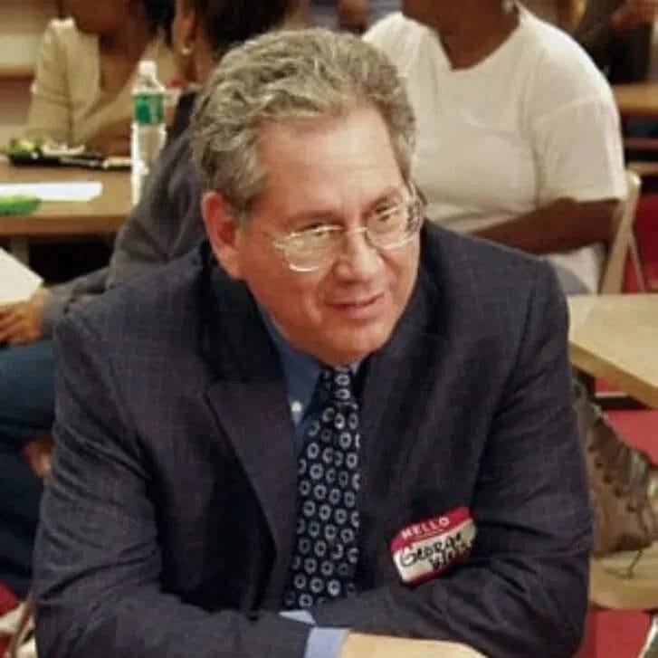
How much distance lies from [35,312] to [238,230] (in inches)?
120

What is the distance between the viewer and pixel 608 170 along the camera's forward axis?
5.64 m

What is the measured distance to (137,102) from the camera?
657 cm

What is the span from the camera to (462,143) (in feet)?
19.4

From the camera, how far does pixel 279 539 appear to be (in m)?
3.12

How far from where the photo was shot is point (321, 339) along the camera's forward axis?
2971 millimetres

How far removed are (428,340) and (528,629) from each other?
12.9 inches

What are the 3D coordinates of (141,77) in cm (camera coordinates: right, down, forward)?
(-45, -60, 707)

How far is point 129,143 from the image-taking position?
7445 millimetres

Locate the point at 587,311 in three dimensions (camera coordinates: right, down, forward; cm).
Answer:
(40, -3, 455)

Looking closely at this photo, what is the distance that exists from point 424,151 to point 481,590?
296cm

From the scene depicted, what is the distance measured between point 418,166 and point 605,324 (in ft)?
5.45

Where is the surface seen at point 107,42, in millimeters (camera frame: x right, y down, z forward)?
(-596, -772, 7937)

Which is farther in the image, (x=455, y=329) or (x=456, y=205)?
(x=456, y=205)

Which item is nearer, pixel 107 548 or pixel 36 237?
pixel 107 548

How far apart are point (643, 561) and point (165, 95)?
2590 millimetres

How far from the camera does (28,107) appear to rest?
13336mm

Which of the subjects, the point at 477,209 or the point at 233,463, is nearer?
the point at 233,463

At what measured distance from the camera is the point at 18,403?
5.88 metres

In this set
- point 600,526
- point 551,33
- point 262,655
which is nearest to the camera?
point 262,655

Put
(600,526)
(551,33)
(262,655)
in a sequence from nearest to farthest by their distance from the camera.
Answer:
(262,655) → (600,526) → (551,33)

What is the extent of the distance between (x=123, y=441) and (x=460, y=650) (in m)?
0.45

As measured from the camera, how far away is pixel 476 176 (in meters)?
5.87
